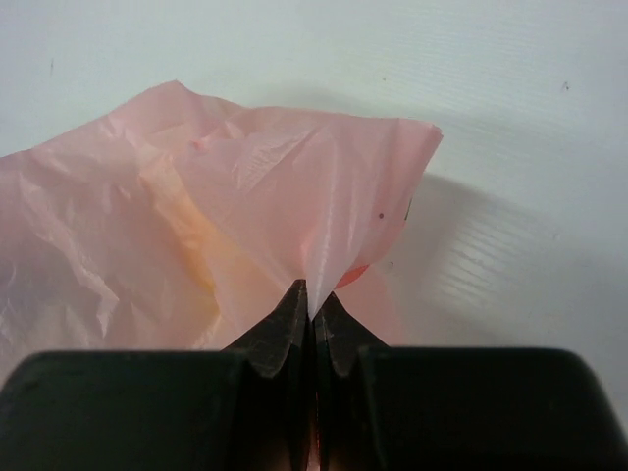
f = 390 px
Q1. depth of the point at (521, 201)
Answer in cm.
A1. 20.1 centimeters from the camera.

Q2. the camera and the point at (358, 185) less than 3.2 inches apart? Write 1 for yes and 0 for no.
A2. 0

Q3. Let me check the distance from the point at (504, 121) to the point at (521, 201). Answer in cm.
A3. Just about 4.6 centimeters.

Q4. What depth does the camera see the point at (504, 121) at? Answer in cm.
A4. 20.9 centimeters, roughly.

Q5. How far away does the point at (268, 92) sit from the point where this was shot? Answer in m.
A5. Looks like 0.282 meters.

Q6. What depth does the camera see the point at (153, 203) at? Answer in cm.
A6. The camera is 24.0 centimeters from the point at (153, 203).

